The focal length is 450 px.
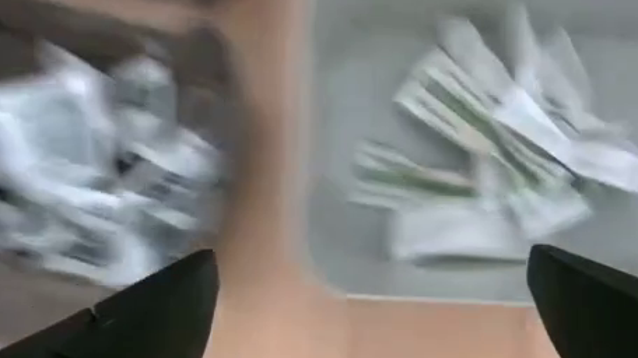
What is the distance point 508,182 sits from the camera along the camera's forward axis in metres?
0.23

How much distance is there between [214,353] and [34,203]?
0.393 feet

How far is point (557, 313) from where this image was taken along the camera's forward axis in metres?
0.09

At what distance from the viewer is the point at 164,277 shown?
8.9cm

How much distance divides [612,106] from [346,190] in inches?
5.81

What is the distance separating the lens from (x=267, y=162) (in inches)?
9.49

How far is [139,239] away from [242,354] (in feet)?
0.26

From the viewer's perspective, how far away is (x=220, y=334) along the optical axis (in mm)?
237

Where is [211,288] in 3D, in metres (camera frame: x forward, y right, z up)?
(0.103, -0.024, -0.025)

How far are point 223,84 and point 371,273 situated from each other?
5.01 inches

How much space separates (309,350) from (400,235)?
76mm

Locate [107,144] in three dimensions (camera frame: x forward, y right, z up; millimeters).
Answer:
(231, -107, 17)

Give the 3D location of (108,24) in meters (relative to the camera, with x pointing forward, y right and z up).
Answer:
(0.249, -0.115, 0.084)

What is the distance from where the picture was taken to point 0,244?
236 mm

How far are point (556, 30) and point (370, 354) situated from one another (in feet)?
0.64

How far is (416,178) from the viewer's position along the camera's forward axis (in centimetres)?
23.6

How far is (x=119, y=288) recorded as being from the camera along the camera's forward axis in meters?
0.24

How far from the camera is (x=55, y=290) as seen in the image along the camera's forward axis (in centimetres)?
23.9
